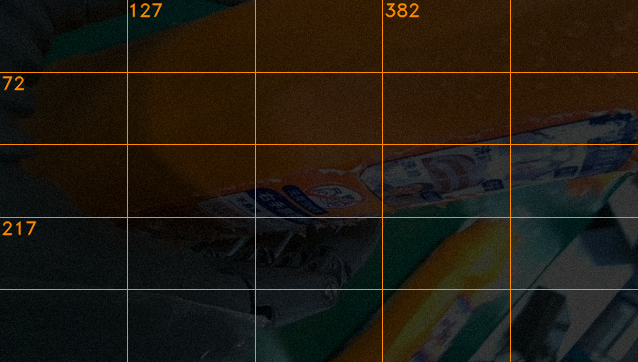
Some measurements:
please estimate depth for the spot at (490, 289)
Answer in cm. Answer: 40.5 centimeters
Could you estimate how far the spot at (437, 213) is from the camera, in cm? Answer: 42.4 centimeters
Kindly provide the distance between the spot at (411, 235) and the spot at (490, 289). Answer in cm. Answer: 9.4 centimeters
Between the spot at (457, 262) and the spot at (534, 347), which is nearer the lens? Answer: the spot at (457, 262)
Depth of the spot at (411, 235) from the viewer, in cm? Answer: 41.6 centimeters
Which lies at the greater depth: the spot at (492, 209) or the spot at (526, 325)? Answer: the spot at (526, 325)
